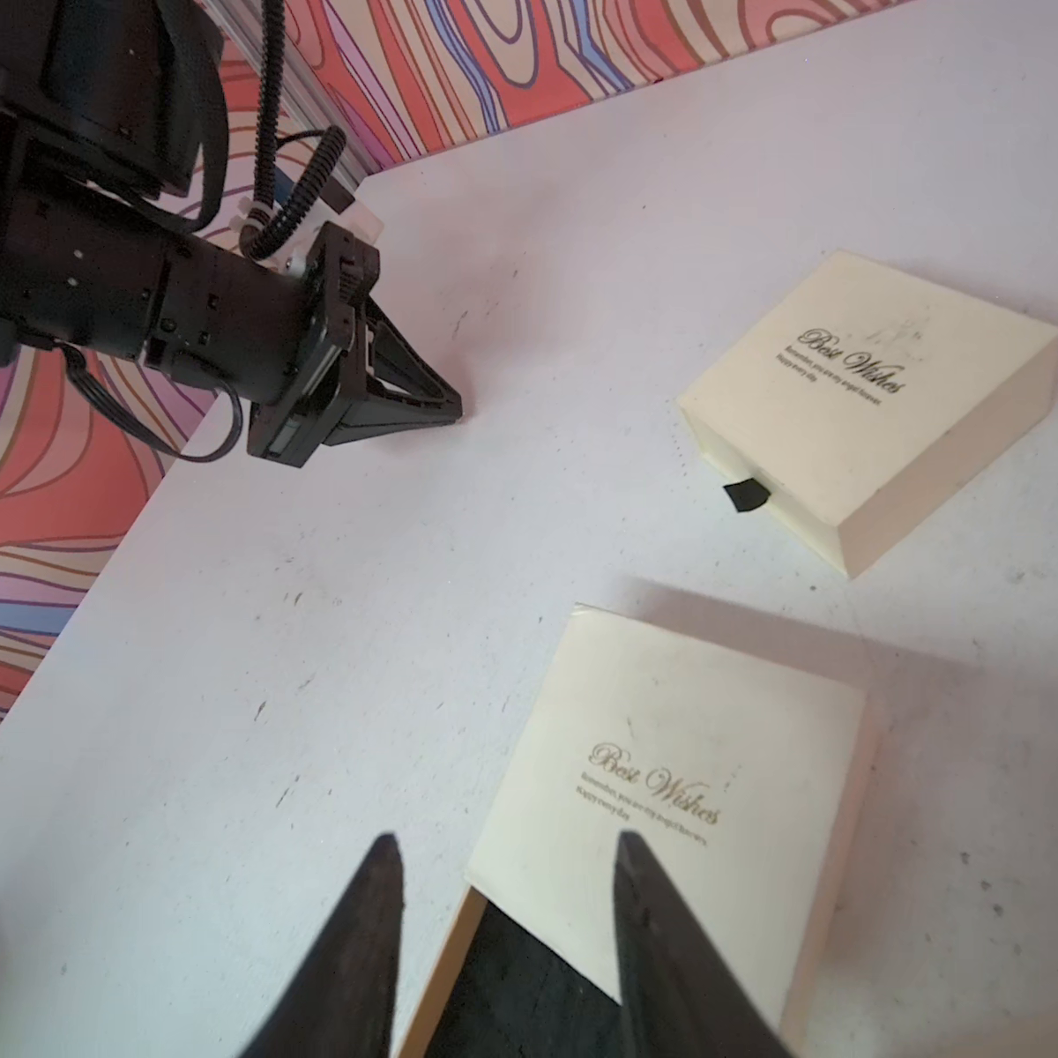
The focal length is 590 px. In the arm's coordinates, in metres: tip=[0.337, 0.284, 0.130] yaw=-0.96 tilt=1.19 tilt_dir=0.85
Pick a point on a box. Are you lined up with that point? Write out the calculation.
Box: pixel (887, 380)
Spot straight below the gripper: (705, 938)
Gap right in the picture ≈ 0.097 m
Gap up in the picture ≈ 0.133 m
Picture right, in the arm's axes = (cos(yaw), sin(yaw)) = (cos(-0.96), sin(-0.96)) = (0.574, -0.819)
Picture up, in the arm's axes = (-sin(yaw), cos(yaw)) = (0.819, 0.574)
Move = gap right × picture right + gap up × picture up = 0.097 × (0.574, -0.819) + 0.133 × (0.819, 0.574) = (0.165, -0.003) m
Goal = tip + move = (0.337, 0.284) + (0.165, -0.003) = (0.502, 0.281) m
Distance to move = √(0.165² + (-0.003)²) = 0.165 m
Lined up (within 0.02 m)? 0.165 ≥ 0.02, so no
